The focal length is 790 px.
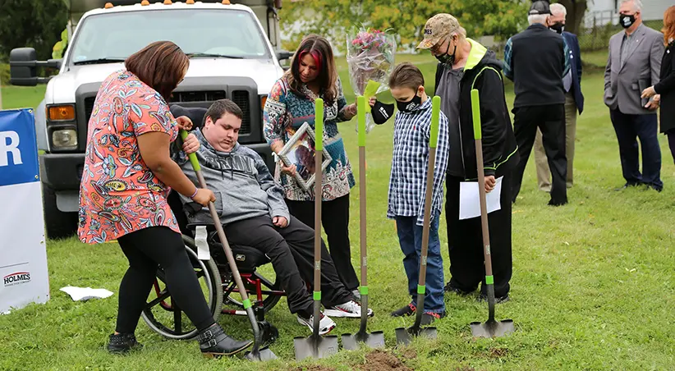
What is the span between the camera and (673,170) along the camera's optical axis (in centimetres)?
1102

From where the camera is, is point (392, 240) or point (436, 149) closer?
point (436, 149)

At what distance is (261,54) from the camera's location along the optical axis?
8.16 metres

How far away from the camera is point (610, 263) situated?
21.0 ft

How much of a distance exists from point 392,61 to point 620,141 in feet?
17.6

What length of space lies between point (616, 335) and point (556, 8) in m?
5.44

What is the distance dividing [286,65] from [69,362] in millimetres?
5955

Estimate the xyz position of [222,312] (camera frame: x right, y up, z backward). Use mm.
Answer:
(-725, -803, -4984)

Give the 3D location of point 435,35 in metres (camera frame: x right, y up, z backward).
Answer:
(0.63, 0.96, -5.06)

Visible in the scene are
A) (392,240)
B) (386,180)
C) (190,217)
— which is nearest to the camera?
(190,217)

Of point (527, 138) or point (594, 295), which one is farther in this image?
point (527, 138)

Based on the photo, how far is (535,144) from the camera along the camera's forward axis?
9703mm

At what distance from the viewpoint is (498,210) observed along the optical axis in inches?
213

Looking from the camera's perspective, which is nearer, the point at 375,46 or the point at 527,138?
the point at 375,46

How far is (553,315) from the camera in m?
5.14

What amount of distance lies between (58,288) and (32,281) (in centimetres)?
49

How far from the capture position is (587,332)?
477 cm

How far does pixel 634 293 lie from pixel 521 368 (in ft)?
5.67

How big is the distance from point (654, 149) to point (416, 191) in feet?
17.5

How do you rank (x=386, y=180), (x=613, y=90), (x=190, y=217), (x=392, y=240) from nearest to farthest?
(x=190, y=217) < (x=392, y=240) < (x=613, y=90) < (x=386, y=180)

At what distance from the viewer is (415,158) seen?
16.5 ft

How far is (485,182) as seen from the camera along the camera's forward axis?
5.16 m

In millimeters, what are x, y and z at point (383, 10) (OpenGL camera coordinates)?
(1519, 5845, -26266)
